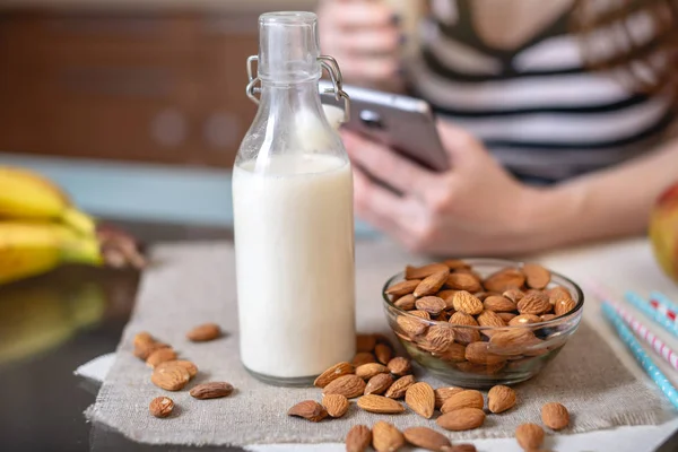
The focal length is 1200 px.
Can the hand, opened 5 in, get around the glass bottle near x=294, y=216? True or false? true
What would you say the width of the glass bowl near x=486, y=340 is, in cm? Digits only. 9.4
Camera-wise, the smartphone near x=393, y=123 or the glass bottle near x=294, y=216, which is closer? glass bottle
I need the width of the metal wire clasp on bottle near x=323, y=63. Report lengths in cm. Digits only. 5.4
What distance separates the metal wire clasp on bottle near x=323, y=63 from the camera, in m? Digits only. 0.673
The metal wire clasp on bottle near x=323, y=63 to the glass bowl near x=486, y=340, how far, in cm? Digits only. 17.8
